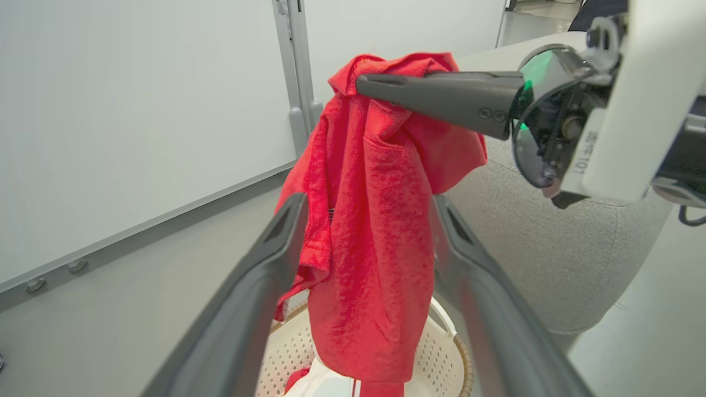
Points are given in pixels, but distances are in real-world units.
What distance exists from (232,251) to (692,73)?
0.785 meters

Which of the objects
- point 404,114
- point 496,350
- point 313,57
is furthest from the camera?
point 313,57

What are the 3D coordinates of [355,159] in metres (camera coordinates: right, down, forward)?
(0.001, -0.022, 0.171)

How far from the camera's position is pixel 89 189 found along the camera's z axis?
0.613 m

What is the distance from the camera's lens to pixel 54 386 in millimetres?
514

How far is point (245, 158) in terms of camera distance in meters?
0.806

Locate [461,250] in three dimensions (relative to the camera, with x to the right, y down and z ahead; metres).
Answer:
(0.030, 0.014, 0.083)

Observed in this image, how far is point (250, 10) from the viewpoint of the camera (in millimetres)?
644

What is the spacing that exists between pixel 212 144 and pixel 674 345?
1.033 metres

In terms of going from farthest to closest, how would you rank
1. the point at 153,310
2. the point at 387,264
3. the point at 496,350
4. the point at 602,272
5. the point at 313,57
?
the point at 313,57, the point at 153,310, the point at 602,272, the point at 387,264, the point at 496,350

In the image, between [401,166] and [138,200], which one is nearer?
[401,166]

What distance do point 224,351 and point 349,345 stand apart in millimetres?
155

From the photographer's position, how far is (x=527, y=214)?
39.6 cm

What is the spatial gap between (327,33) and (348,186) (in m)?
0.746

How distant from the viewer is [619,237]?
0.349 metres

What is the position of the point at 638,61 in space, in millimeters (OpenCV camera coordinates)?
(83, -40, 82)

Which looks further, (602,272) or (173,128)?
(173,128)

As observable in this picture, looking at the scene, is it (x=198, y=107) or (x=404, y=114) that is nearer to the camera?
(x=404, y=114)

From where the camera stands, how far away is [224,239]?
2.538 feet

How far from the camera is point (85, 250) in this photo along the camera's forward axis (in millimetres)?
663

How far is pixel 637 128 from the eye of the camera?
90 millimetres

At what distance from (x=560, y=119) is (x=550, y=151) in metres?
0.013

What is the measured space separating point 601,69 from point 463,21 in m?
1.206
